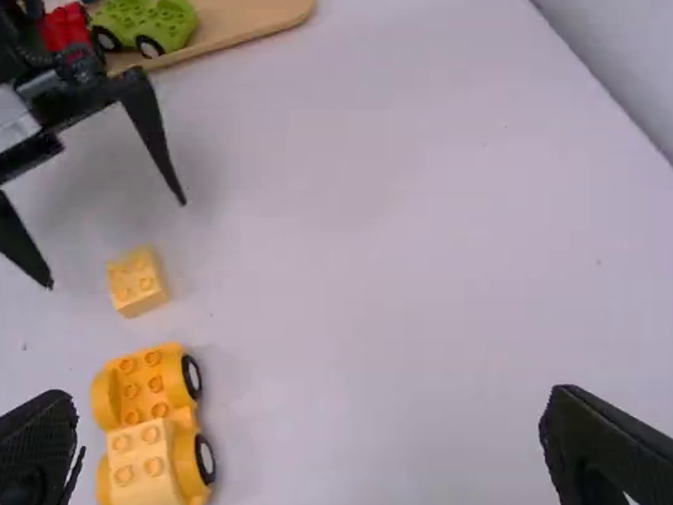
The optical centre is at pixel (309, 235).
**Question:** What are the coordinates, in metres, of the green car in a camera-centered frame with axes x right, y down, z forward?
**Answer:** [-0.160, -0.197, 0.445]

